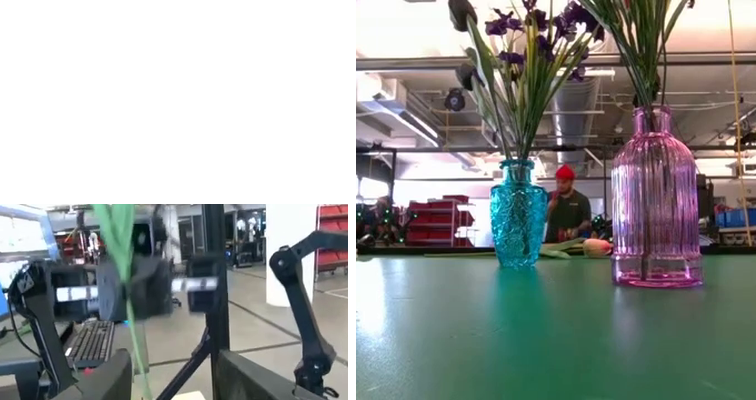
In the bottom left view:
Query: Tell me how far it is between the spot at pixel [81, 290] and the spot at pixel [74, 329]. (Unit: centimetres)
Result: 99.5cm
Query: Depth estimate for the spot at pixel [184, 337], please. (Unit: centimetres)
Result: 371.5cm
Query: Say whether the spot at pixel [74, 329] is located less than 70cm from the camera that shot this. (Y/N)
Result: N
